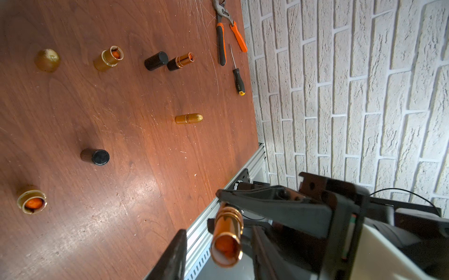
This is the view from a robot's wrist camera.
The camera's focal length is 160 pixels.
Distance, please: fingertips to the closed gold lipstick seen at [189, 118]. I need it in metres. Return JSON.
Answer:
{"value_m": 0.270}
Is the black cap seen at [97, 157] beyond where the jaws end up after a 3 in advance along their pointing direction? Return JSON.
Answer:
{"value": true}
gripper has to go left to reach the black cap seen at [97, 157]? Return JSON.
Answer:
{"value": true}
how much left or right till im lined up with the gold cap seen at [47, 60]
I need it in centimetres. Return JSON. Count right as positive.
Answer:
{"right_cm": -19.4}
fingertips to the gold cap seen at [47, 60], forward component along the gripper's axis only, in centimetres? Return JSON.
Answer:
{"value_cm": 13.5}
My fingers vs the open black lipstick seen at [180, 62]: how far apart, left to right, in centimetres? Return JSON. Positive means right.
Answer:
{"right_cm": -8.1}
